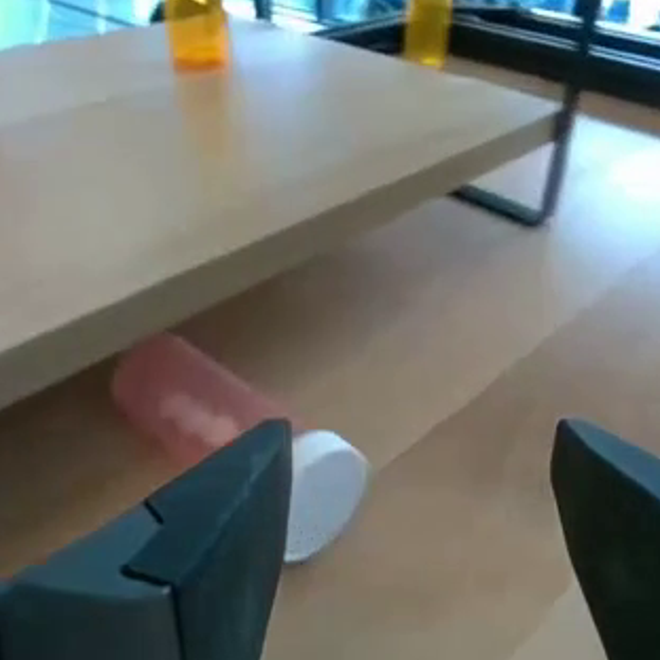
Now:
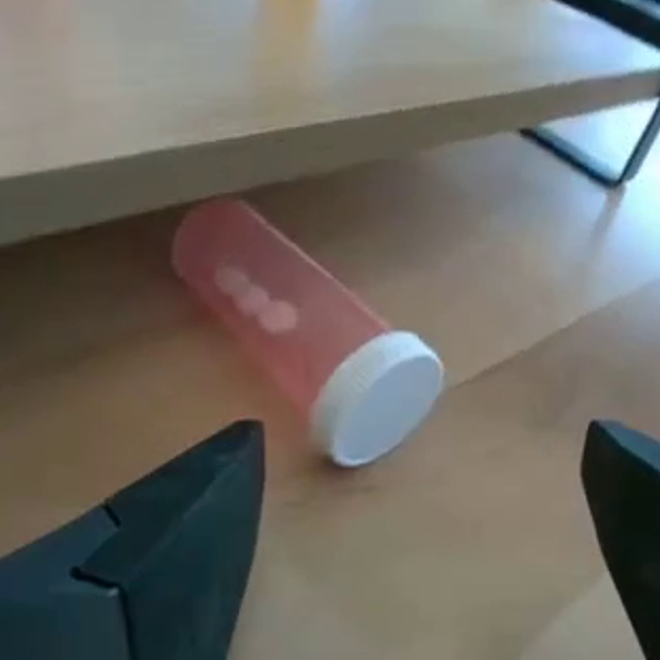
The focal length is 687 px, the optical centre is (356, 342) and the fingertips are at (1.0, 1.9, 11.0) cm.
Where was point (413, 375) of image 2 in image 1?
[332, 471]
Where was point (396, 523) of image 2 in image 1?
[346, 608]
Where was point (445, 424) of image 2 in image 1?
[383, 503]
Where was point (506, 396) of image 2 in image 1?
[443, 459]
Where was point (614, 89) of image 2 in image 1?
[508, 146]
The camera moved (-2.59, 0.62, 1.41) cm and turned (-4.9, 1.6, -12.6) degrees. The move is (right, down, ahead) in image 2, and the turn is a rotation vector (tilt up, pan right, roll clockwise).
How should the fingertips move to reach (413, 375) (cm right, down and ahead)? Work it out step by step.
In image 1: (332, 471)
Lens distortion: small
Corrected for the turn = (332, 471) rotated by (4.9, -1.6, 12.6) degrees = (292, 401)
Parallax in x = 292 − 413 = -121 px
Pixels from centre = 292 − 356 = -64 px
Depth = (focal length × move right − pixels from centre × move ahead) ÷ parallax = (687 × (-2.59) − (-64) × 1.41) ÷ (-121) = (-1779.33 − (-90.24)) ÷ (-121) = -1689.09 ÷ (-121) = 14.0 cm
Right of the camera = (x − centre x) × depth ÷ focal length = (413 − 356) × 14.0 ÷ 687 = 1.2 cm
Down from the camera = (y − centre y) × depth ÷ focal length = (375 − 342) × 14.0 ÷ 687 = 0.7 cm
From the fingertips = (right, down, depth) − fingertips = (1.2, 0.7, 14.0) − (1.0, 1.9, 11.0) = (0.2, -1.2, 3.0) cm
Between the fingers? no
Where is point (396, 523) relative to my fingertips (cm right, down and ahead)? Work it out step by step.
In image 1: (346, 608)
Lens distortion: small
Corrected for the turn = (346, 608) rotated by (4.9, -1.6, 12.6) degrees = (278, 533)
Parallax in x = 278 − 396 = -118 px
Pixels from centre = 278 − 356 = -78 px
Depth = (focal length × move right − pixels from centre × move ahead) ÷ parallax = (687 × (-2.59) − (-78) × 1.41) ÷ (-118) = (-1779.33 − (-109.98)) ÷ (-118) = -1669.35 ÷ (-118) = 14.1 cm
Right of the camera = (x − centre x) × depth ÷ focal length = (396 − 356) × 14.1 ÷ 687 = 0.8 cm
Down from the camera = (y − centre y) × depth ÷ focal length = (523 − 342) × 14.1 ÷ 687 = 3.7 cm
From the fingertips = (right, down, depth) − fingertips = (0.8, 3.7, 14.1) − (1.0, 1.9, 11.0) = (-0.2, 1.8, 3.1) cm
Between the fingers? no
